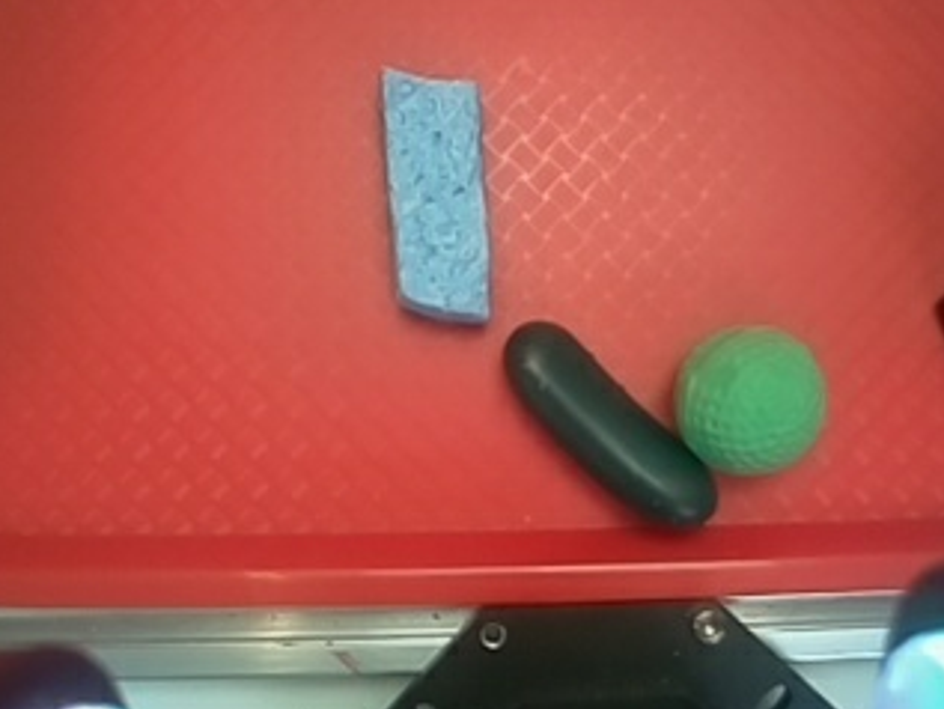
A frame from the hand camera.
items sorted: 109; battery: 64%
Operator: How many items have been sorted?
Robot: 109 items
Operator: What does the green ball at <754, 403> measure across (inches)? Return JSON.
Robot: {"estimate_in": 1.6}
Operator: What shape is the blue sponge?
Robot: The blue sponge is a long, roughly rectangular strip.
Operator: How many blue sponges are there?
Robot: One blue sponge
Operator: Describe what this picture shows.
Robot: A piece of blue sponge, a dark green rounded object and a dimpled green ball sit on a textured red tray, with metal and black hardware below it.
